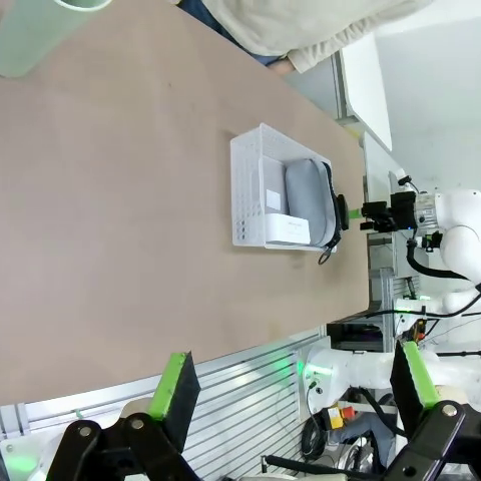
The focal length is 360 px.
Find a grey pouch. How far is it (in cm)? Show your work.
Position in the image: (312, 199)
Edge pixels: (298, 160), (331, 249)
Size in the image = sqrt((331 - 298)^2 + (249 - 160)^2) = 95 px
Actual size: about 20.2 cm
Depth = focal length * actual size / size in the image = 360 * 20.2 / 95 = 76.5 cm
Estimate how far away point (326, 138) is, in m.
0.995
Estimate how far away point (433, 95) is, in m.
2.876
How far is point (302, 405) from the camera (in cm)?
103.7
